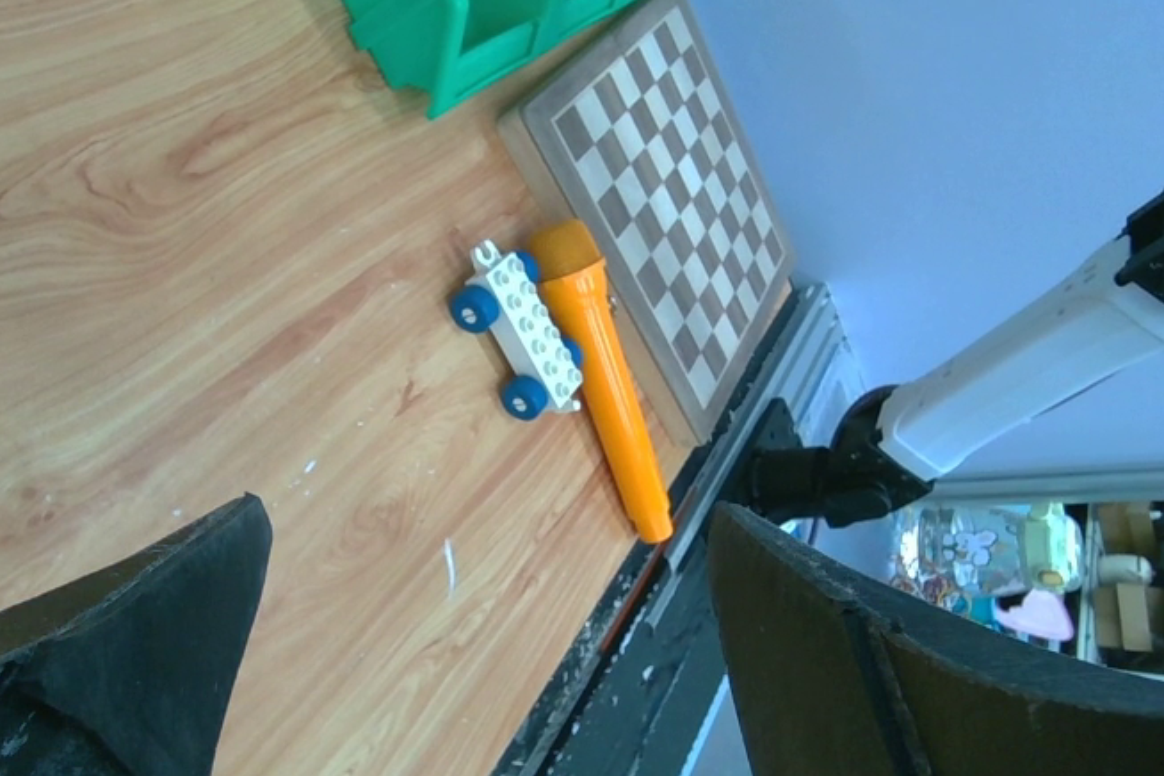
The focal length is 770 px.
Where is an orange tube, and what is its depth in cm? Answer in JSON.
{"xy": [573, 278], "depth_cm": 48.1}
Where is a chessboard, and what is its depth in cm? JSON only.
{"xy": [625, 143], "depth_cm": 56.9}
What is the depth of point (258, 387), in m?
0.367
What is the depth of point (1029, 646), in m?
0.084
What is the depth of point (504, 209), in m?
0.504
